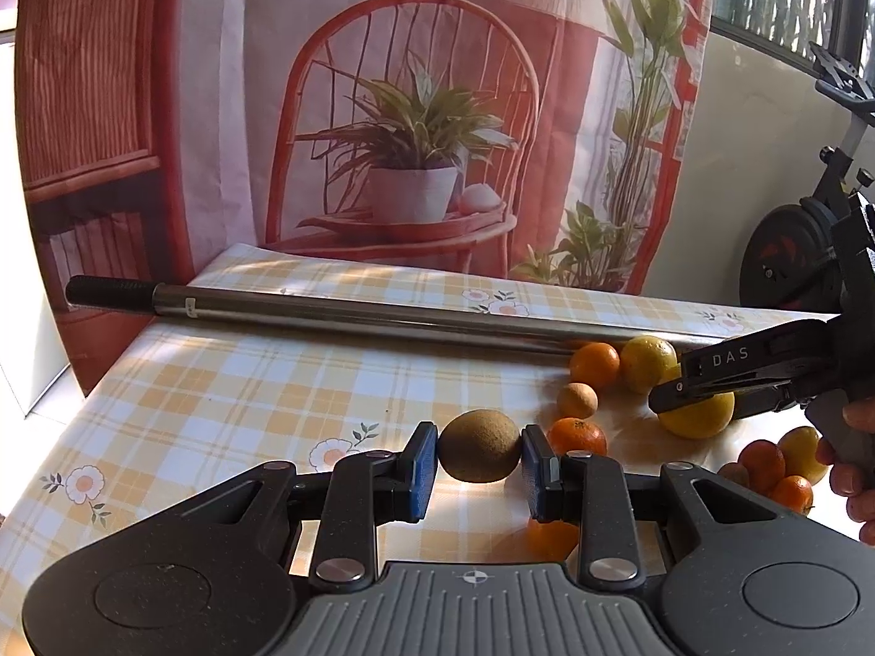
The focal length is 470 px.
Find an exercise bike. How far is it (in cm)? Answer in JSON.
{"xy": [794, 252], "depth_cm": 111.6}
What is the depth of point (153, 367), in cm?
29.2
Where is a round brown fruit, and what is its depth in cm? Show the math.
Location: (479, 447)
Edge pixels: (479, 409), (479, 483)
Apparent size = 483 - 409 = 74 px
Actual size ≈ 2.4 cm
Distance from the camera = focal length · actual size / apparent size = 470 · 2.4 / 74 = 15.2 cm
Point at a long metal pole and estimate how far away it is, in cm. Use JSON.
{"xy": [392, 314], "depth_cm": 36.0}
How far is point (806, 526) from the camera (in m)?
0.06
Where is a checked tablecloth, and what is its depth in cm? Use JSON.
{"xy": [207, 401], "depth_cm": 27.7}
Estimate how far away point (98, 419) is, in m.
0.24
